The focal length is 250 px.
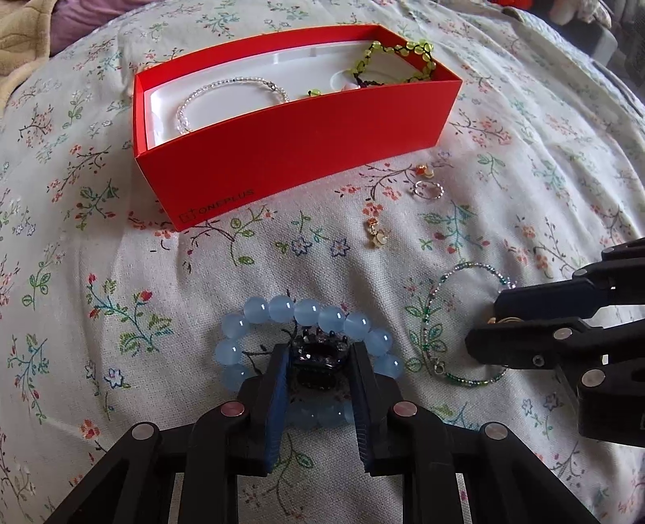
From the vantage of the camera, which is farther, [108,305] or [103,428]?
[108,305]

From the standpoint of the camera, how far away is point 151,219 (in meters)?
0.144

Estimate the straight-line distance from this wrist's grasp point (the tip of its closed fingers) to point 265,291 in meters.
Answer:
0.036

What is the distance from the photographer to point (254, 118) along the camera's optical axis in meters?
0.109

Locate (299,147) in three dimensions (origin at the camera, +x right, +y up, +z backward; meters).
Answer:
(-0.011, 0.060, -0.135)

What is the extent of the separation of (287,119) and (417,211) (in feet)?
0.279

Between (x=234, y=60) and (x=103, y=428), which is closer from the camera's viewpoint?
(x=103, y=428)

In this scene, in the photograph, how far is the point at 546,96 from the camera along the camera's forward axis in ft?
0.805

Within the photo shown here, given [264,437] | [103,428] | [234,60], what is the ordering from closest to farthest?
1. [264,437]
2. [103,428]
3. [234,60]

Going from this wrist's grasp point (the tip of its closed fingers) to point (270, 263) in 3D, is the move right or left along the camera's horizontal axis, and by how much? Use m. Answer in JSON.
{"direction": "left", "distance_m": 0.024}

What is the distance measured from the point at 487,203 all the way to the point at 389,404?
13.8cm

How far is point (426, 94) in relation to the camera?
0.446ft

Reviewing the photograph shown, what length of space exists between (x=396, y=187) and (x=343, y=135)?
0.145 feet

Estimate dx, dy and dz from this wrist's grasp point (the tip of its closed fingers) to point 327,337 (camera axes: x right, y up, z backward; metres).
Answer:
(0.002, 0.008, 0.013)

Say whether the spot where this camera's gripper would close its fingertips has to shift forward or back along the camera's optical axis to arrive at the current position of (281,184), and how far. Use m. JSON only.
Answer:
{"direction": "forward", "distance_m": 0.020}

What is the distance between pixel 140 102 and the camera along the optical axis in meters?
0.121

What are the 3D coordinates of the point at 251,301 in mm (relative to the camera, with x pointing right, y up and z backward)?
(-31, -13, -126)

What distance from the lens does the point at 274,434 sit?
0.076 metres

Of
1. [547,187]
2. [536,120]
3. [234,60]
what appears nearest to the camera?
[234,60]

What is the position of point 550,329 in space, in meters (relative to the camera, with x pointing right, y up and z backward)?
(0.081, -0.021, -0.081)

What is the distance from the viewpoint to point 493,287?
5.36 inches

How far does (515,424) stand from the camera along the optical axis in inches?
4.19

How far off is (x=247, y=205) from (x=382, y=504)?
15.7 centimetres

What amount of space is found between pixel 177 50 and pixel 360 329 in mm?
306

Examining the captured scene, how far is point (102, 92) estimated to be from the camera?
0.624ft

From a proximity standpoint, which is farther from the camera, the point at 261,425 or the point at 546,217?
the point at 546,217

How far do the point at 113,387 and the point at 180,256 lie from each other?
0.072 meters
